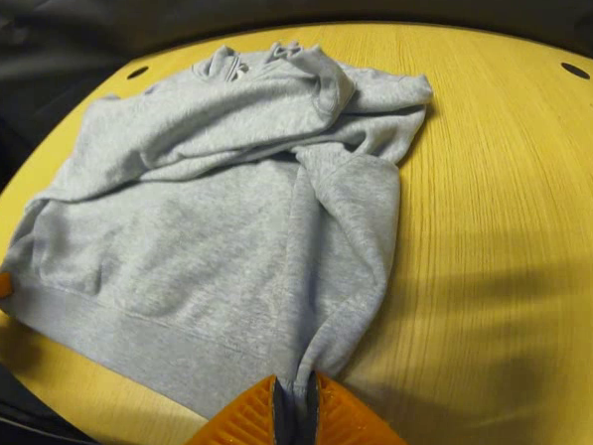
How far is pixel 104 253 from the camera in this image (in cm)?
24.7

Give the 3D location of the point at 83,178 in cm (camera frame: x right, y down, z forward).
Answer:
(-23.0, -6.0, 29.1)

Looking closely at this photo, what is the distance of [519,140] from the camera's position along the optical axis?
0.256 meters

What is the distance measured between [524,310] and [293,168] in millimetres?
214

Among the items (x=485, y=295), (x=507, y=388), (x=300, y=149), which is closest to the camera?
(x=507, y=388)

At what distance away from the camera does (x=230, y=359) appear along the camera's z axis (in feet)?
0.587

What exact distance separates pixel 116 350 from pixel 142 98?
0.270 meters

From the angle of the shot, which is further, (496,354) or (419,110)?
(419,110)

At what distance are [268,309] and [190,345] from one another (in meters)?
0.061

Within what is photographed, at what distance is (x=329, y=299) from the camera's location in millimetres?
183

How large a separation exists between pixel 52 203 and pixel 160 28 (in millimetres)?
460

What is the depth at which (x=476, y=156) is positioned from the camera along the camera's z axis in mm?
252

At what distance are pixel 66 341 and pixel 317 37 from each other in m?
0.596

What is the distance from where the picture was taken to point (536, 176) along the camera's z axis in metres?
0.227

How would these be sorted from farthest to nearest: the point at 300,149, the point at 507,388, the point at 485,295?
the point at 300,149
the point at 485,295
the point at 507,388

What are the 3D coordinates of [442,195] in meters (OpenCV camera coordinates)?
(0.115, -0.026, 0.233)

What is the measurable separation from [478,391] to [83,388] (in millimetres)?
290

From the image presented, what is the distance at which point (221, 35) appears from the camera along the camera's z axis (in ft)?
1.765

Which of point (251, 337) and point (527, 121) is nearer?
point (251, 337)

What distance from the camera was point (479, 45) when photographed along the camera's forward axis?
0.399 metres

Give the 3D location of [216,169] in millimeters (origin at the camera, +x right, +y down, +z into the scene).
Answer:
(-71, -54, 275)

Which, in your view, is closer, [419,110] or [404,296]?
[404,296]

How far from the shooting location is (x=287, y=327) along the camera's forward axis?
162 millimetres
